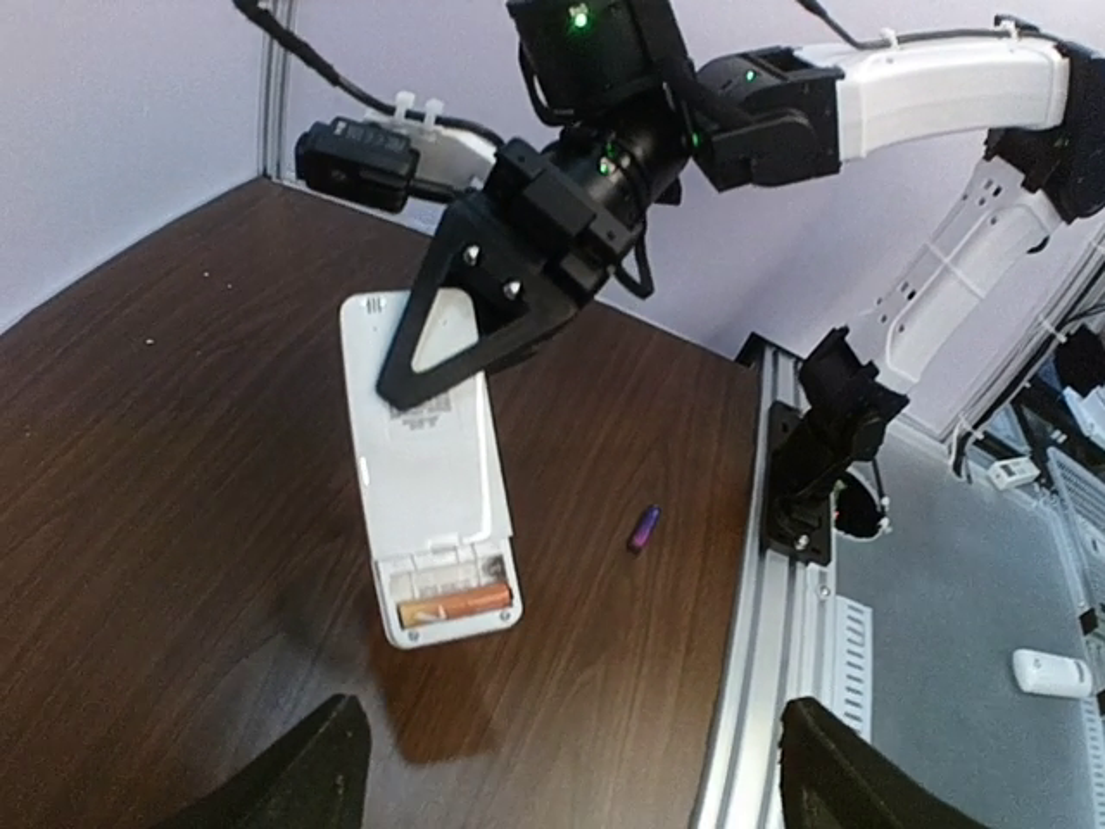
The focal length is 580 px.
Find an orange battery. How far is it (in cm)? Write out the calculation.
Location: (423, 612)
Opposite edges: (399, 616), (509, 594)
Span in pixels = √((509 - 399)² + (616 - 594)²) = 112 px
Real span ≈ 4.2 cm
Distance = focal length × real span / span in pixels = 580 × 4.2 / 112 = 21.8 cm
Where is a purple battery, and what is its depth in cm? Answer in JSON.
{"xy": [650, 517], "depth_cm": 43.9}
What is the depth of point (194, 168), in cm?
58.1
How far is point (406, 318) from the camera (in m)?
0.211
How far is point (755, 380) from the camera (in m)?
0.629
